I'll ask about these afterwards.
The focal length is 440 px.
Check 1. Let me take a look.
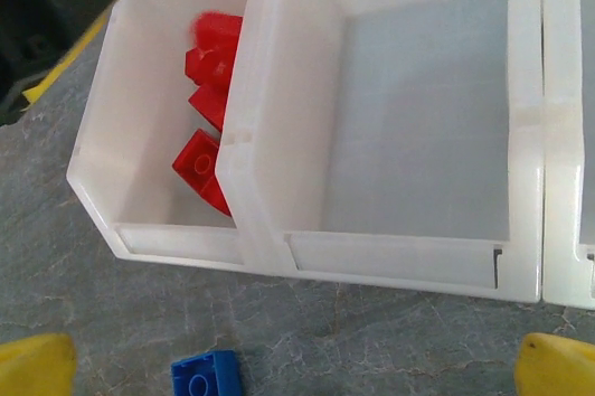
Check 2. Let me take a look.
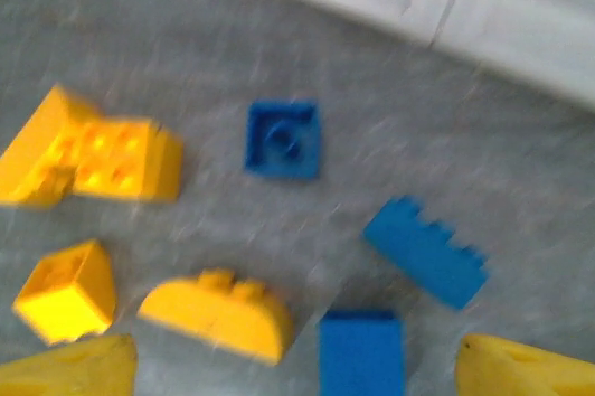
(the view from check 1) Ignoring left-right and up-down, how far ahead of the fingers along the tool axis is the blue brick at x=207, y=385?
97 mm
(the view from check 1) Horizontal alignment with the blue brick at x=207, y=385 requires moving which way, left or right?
left
